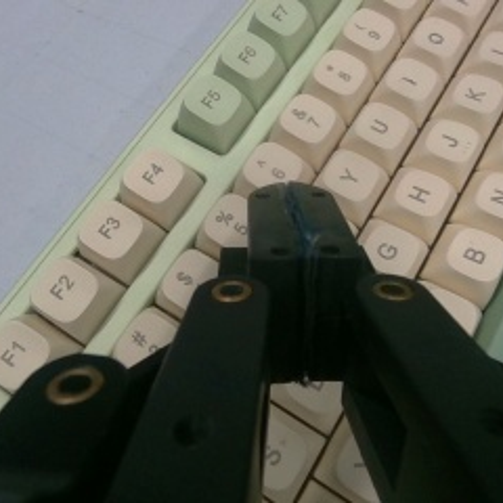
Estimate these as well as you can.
Q: Could you tell me whether the key located at (74,294) would fit into a gap 0.05 m wide?
A) Yes B) No
A: A) Yes
Q: Compute the depth of the keyboard located at (489,120) in camera coordinates.
A) 0.129 m B) 0.063 m
A: A) 0.129 m
